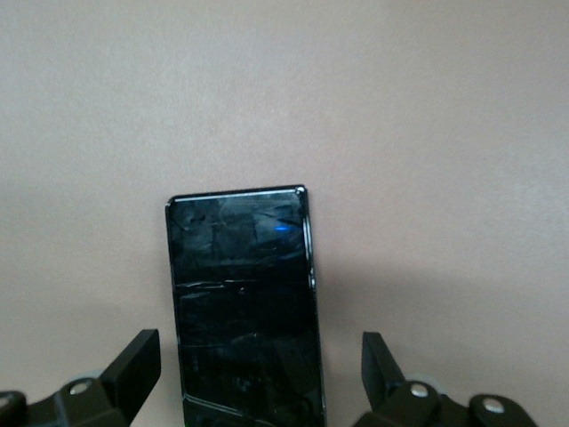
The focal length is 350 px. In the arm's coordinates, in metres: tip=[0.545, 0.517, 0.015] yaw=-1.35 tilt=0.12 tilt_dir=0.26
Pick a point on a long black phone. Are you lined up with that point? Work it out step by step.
Long black phone: pixel (244, 285)
Where the gripper would land: (264, 335)
Gap right in the picture: about -0.010 m
Gap up in the picture: about 0.025 m
Picture right, in the arm's axes = (cos(yaw), sin(yaw)) = (cos(-1.35), sin(-1.35)) = (0.219, -0.976)
Picture up, in the arm's axes = (-sin(yaw), cos(yaw)) = (0.976, 0.219)
Move = gap right * picture right + gap up * picture up = -0.010 * (0.219, -0.976) + 0.025 * (0.976, 0.219) = (0.022, 0.015) m
Goal = tip + move = (0.545, 0.517) + (0.022, 0.015) = (0.567, 0.532) m
Length of the move = sqrt(0.022^2 + 0.015^2) = 0.027 m
Lined up (within 0.02 m)? 0.027 >= 0.02, so no
